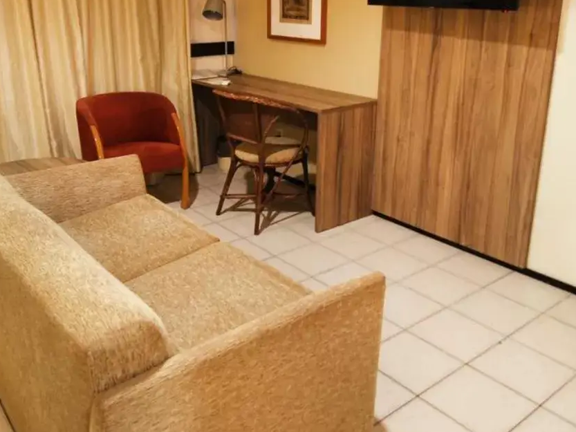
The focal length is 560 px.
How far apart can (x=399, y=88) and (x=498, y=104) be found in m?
0.64

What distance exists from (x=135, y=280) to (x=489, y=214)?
1.96 m

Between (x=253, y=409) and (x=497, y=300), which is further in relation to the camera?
(x=497, y=300)

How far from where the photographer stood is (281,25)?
4.01 meters

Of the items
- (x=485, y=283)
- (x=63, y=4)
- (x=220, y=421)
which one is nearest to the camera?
(x=220, y=421)

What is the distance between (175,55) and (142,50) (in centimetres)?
26

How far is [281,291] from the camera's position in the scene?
1.97 m

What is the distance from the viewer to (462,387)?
7.37 ft

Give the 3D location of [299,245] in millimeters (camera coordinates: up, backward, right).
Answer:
(-159, -3344, 65)

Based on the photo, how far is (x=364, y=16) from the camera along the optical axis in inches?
135

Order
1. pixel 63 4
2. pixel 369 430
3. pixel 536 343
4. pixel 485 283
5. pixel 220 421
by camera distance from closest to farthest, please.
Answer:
pixel 220 421, pixel 369 430, pixel 536 343, pixel 485 283, pixel 63 4

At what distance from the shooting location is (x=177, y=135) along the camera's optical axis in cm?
375

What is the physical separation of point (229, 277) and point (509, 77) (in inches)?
70.4

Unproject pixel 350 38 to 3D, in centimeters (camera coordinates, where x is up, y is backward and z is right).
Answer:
(117, -356, 41)

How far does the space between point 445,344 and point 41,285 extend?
5.74 ft

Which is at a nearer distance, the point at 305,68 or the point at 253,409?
the point at 253,409

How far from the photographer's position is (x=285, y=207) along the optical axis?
12.8ft

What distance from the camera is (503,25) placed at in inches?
109

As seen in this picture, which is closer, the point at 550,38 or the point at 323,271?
the point at 550,38

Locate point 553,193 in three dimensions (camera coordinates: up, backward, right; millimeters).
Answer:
(125, -2840, 1320)

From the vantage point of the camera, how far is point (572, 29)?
254 cm

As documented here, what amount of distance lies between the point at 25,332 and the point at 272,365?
25.0 inches

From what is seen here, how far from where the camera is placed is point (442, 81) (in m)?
3.10
